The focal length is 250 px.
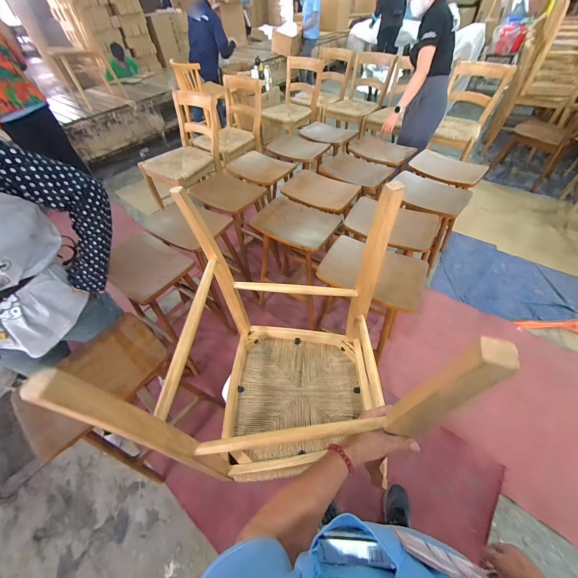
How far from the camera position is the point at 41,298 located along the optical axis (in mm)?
674

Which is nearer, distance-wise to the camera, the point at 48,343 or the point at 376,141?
the point at 48,343

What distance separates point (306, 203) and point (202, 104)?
3.976 ft

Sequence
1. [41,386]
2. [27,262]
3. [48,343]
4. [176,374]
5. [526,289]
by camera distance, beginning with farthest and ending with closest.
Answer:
[526,289] → [48,343] → [27,262] → [176,374] → [41,386]

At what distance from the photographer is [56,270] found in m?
0.714

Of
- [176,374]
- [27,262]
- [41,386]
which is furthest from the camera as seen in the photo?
[27,262]

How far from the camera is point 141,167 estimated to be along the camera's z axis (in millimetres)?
1837

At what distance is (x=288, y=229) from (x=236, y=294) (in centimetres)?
58.6

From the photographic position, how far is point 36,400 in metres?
0.236

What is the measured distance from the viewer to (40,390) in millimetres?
239

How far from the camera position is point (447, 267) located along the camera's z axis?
185.1 centimetres

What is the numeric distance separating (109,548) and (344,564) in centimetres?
134.6

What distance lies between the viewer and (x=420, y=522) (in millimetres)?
1143

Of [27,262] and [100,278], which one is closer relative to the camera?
[27,262]

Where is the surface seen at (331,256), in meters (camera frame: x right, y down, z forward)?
(0.183, -0.139, 1.079)

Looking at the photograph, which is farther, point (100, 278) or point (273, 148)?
point (273, 148)

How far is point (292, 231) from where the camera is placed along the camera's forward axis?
4.073 feet

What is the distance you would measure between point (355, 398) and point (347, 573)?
54.0cm

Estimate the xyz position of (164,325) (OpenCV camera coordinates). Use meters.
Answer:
(-0.575, 0.169, 1.154)

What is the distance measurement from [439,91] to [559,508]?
7.706ft

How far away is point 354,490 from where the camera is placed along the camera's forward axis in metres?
1.075

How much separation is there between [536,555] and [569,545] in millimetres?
130

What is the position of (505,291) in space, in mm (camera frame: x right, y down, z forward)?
(1484, 17, 1708)
